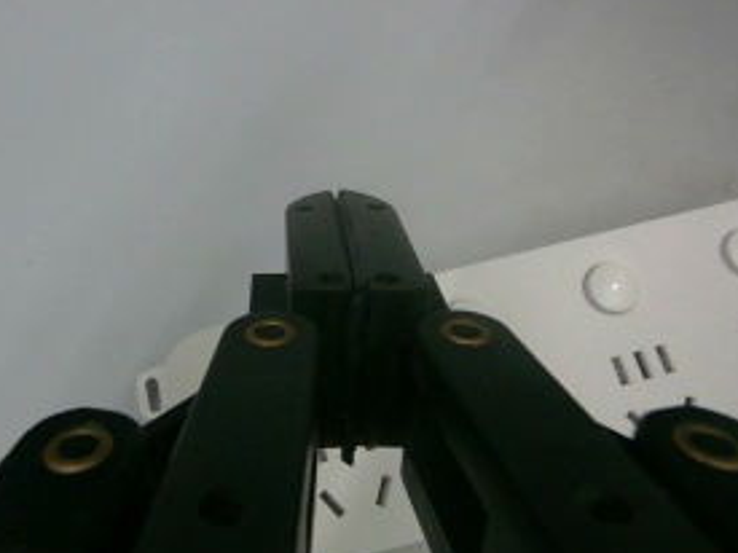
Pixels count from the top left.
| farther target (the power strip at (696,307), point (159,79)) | point (159,79) |
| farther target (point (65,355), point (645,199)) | point (645,199) |
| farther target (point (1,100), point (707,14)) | point (707,14) |
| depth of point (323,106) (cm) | 22.3 |
